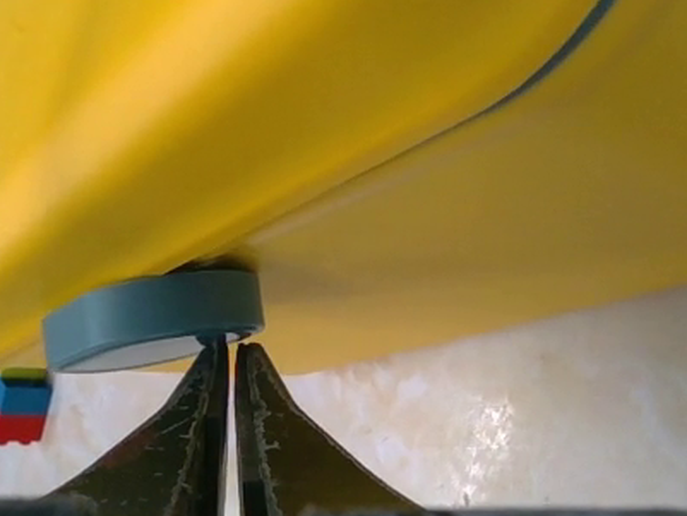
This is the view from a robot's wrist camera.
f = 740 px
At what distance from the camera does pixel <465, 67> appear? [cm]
Approximately 7.3 cm.
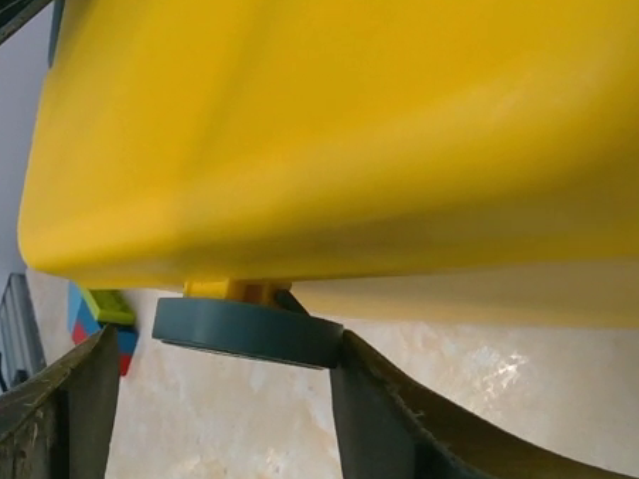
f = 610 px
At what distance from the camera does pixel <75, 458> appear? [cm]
Approximately 10.1 cm.
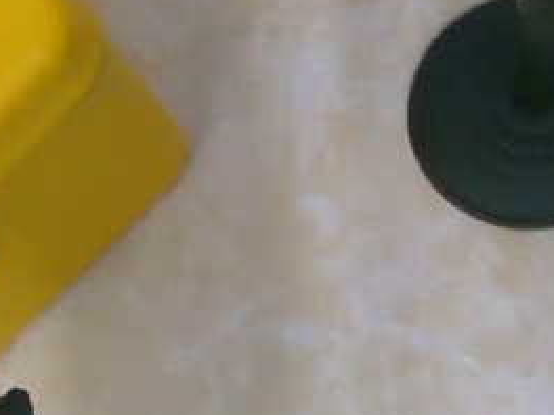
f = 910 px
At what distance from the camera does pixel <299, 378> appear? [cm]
Approximately 40.9 cm.
